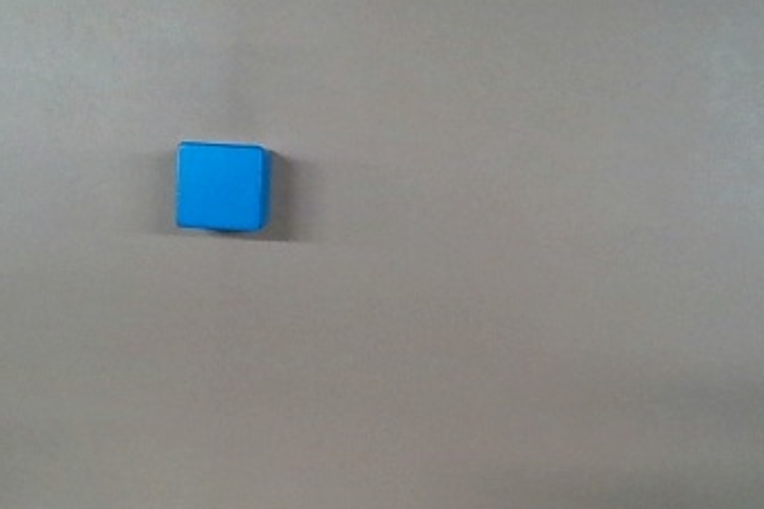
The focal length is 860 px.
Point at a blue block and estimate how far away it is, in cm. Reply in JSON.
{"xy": [222, 178], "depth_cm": 48.9}
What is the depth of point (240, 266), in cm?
54.9
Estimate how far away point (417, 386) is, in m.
0.56
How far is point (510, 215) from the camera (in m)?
0.54
